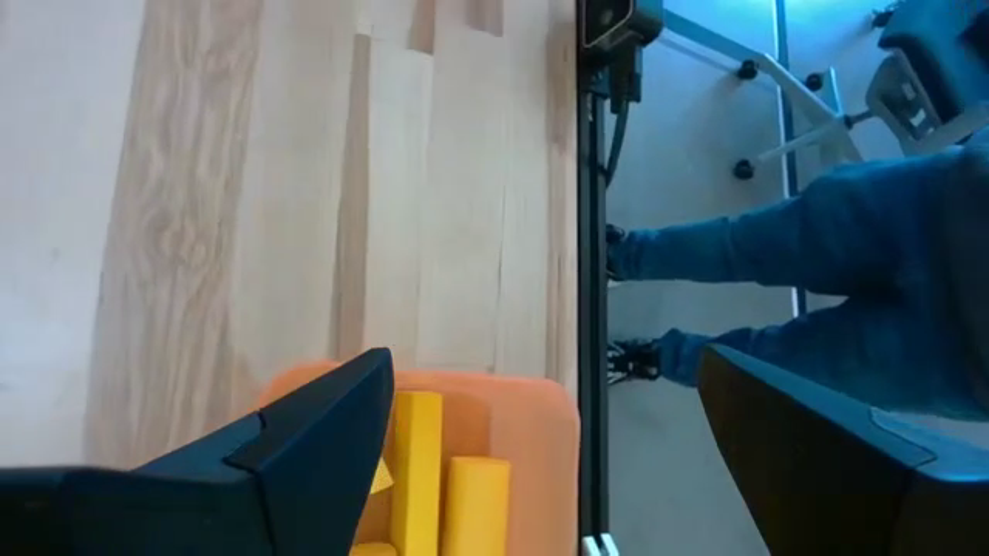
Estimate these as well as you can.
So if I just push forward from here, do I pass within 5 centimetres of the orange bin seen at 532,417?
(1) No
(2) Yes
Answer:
1
